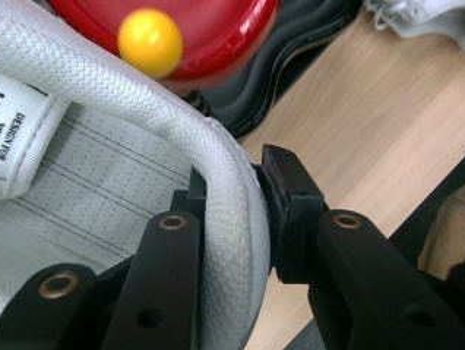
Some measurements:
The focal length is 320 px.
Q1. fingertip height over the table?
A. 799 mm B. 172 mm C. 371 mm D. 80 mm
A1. C

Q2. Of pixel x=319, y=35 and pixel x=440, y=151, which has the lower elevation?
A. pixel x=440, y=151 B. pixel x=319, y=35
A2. A

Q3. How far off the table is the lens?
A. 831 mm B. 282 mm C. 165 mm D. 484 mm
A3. D

